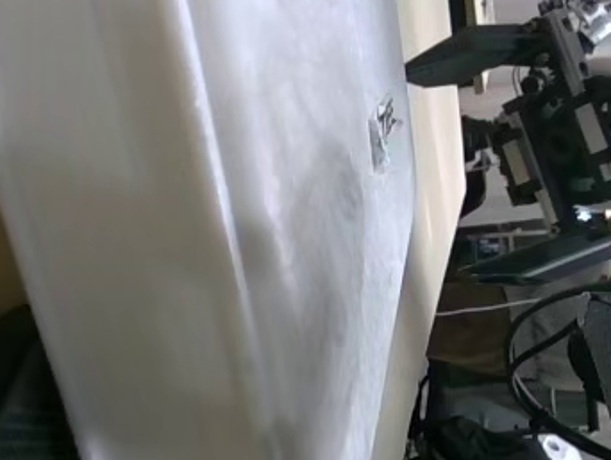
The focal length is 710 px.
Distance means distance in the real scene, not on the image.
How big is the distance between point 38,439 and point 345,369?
40 mm

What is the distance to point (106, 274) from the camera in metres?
0.066

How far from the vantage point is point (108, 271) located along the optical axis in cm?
6.6

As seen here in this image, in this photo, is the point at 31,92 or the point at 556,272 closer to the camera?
the point at 31,92

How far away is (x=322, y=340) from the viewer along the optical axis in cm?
8.3

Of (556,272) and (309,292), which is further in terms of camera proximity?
(556,272)

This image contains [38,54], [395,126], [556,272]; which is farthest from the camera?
[556,272]

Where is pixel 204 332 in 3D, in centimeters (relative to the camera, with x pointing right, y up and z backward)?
(-0.9, -1.0, -6.6)

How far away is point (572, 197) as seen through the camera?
10.62 inches

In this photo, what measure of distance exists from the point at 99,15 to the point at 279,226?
2.6 cm

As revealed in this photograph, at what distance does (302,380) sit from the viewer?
74mm

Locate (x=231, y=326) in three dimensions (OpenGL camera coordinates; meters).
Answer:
(-0.007, -0.009, -0.066)

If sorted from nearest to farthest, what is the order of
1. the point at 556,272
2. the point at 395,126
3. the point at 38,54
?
1. the point at 38,54
2. the point at 395,126
3. the point at 556,272

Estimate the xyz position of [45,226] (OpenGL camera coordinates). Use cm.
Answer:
(-2.4, 0.0, -6.5)

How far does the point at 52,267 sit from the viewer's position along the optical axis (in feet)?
0.217

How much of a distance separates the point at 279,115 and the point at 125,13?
0.022 meters

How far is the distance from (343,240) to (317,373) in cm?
3.0

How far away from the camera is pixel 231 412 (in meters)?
0.068

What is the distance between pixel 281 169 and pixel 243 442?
0.028m

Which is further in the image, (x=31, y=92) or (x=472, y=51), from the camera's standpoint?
(x=472, y=51)

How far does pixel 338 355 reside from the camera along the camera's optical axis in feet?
0.300

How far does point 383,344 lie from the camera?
0.126 metres

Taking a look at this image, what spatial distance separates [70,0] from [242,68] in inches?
0.64
